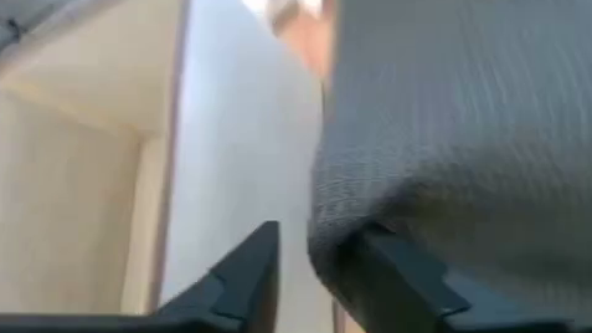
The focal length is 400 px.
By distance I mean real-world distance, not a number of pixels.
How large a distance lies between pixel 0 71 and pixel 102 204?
0.17 m

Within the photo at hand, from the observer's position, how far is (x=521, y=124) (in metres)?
0.11

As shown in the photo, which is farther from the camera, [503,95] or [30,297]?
[30,297]

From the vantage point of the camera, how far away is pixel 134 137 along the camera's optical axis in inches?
19.70

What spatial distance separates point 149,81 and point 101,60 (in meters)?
0.05

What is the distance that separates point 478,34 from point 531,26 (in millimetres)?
17

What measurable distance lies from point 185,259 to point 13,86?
1.032ft

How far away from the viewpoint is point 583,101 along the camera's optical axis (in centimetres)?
11.7

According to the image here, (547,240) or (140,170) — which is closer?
(547,240)

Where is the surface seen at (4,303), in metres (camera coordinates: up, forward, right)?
(-0.128, 0.360, -0.273)

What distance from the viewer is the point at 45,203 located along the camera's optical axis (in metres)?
0.41

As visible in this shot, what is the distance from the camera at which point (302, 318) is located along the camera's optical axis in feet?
0.99

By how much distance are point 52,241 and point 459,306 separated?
0.45 metres

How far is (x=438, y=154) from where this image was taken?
10.3cm

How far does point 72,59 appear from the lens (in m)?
0.38

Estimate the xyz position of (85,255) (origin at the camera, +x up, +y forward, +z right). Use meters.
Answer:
(-0.098, 0.433, -0.234)

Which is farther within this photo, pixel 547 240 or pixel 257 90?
pixel 257 90

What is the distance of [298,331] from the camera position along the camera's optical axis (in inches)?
11.60

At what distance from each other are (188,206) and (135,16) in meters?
0.21

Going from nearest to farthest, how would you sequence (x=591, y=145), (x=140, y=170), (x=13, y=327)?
(x=13, y=327) < (x=591, y=145) < (x=140, y=170)

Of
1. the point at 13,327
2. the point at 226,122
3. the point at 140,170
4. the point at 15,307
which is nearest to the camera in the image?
the point at 13,327

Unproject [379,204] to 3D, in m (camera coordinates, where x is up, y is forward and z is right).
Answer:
(-0.009, 0.095, 0.019)

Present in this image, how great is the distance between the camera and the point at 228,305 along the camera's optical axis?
62mm
